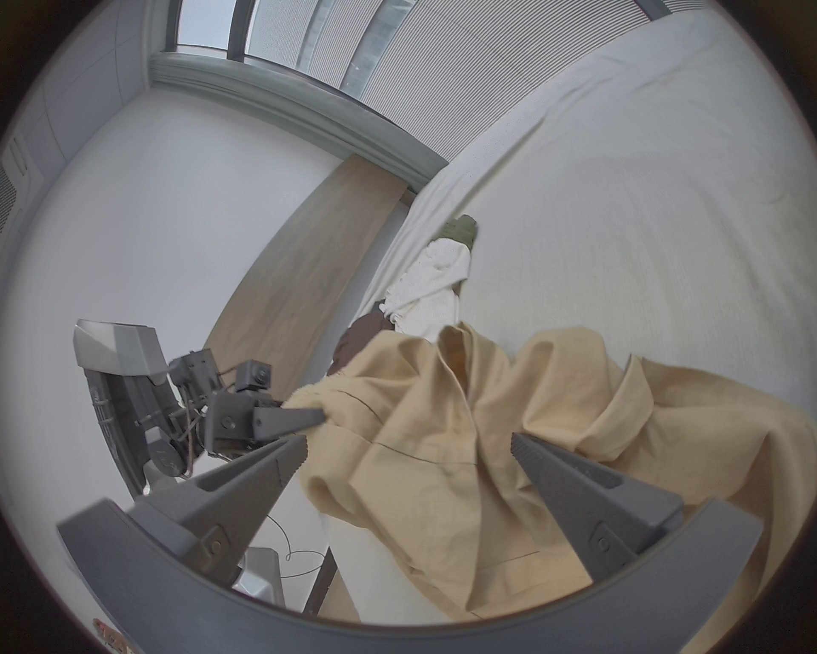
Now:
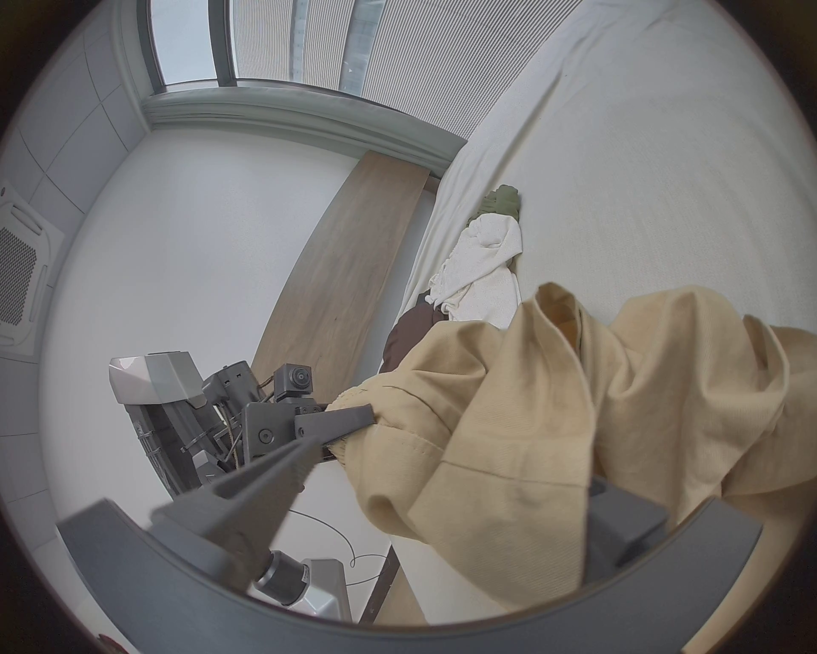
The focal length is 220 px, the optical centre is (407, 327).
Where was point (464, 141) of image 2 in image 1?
[445, 163]
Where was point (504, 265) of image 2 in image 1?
[450, 287]
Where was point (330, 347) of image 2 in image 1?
[283, 341]
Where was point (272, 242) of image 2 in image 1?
[241, 227]
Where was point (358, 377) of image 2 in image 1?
[308, 374]
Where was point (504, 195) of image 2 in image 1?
[463, 225]
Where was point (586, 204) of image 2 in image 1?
[527, 244]
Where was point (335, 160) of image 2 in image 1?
[320, 157]
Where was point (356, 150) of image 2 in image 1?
[342, 151]
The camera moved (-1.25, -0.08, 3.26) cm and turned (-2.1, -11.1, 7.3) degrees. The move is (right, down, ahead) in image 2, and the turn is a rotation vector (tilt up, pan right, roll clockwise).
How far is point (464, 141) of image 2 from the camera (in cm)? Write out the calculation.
Same point in image 1: (445, 163)
Lens distortion: too large to triangulate
Estimated depth ≈ 87.8 cm
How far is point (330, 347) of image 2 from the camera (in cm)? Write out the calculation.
Same point in image 1: (283, 341)
Lens distortion: too large to triangulate
Estimated depth ≈ 81.9 cm
